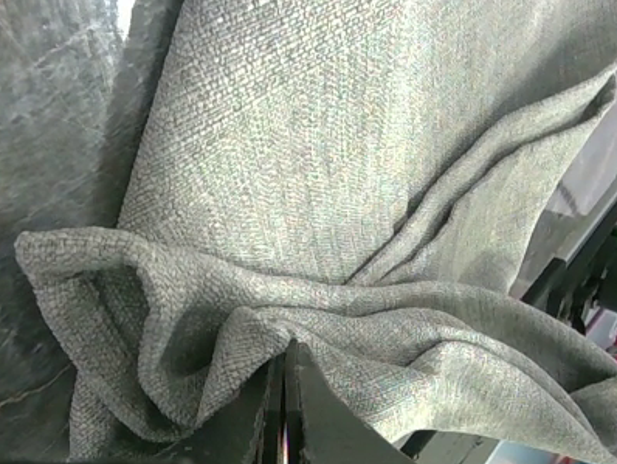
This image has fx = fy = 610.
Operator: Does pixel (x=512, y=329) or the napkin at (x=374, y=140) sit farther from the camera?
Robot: pixel (x=512, y=329)
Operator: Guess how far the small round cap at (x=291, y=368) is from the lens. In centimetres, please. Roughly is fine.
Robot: Small round cap not visible.
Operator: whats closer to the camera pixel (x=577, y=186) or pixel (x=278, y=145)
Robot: pixel (x=278, y=145)
